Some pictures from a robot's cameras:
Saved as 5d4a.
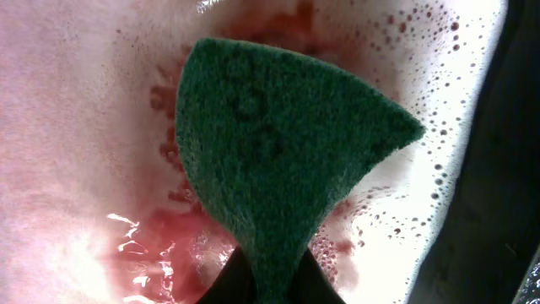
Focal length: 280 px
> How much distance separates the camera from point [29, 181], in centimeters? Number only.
9
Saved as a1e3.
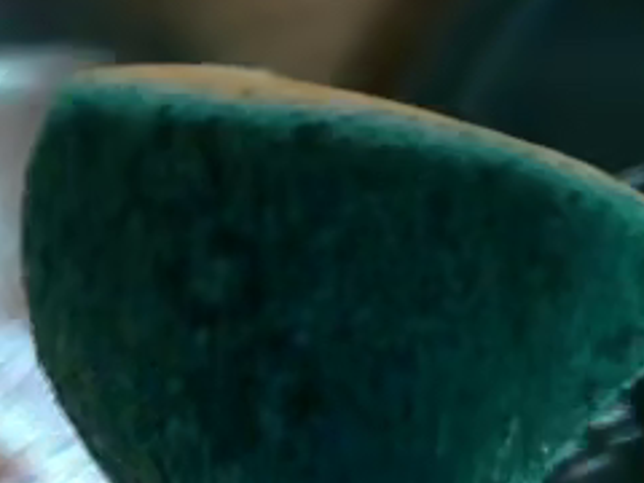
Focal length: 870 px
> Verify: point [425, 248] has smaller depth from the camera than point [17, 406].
yes
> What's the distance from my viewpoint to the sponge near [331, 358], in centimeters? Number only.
7
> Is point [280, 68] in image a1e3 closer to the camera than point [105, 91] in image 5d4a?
no
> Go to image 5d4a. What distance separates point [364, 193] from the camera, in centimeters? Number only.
10
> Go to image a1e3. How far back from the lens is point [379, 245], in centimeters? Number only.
7
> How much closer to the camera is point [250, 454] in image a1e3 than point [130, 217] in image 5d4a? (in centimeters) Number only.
2
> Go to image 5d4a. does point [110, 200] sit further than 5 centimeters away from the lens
yes
